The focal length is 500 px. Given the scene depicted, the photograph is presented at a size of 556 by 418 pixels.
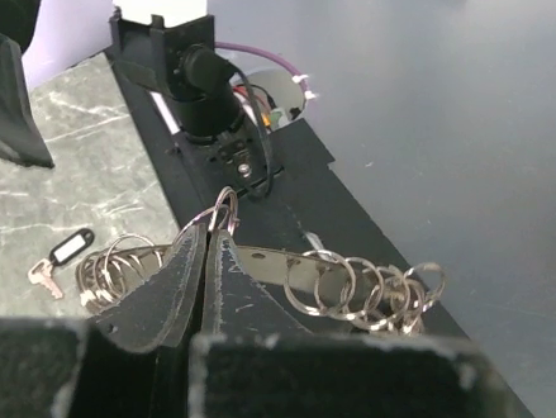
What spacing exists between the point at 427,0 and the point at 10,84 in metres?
0.51

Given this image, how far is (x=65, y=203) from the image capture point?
50.7 cm

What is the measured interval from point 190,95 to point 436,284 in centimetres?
25.2

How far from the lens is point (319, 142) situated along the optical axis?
0.48 m

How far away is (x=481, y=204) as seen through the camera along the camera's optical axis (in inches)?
16.21

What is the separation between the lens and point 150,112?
1.839 feet

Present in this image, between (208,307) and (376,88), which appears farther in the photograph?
(376,88)

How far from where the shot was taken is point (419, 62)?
511mm

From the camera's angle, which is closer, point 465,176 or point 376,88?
point 465,176

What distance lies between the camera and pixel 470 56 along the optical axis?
502 millimetres

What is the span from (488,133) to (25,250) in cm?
45.3

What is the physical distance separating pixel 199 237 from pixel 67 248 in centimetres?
38.3

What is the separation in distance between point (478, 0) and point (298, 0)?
0.676 feet

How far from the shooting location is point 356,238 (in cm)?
41.6

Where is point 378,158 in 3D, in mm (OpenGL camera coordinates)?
(89, 46, -456)

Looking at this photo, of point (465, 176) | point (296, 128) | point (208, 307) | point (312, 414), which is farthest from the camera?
point (296, 128)

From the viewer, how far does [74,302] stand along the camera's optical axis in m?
0.44

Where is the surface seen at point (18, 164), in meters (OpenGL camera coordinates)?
(-0.075, 0.013, -0.136)

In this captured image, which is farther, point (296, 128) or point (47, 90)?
point (47, 90)

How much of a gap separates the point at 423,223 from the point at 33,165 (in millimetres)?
332

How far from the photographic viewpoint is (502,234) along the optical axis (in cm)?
39.5

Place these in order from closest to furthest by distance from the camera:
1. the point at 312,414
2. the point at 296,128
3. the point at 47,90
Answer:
the point at 312,414, the point at 296,128, the point at 47,90

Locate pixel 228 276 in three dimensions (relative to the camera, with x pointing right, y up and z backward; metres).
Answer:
(-0.011, -0.014, -0.105)
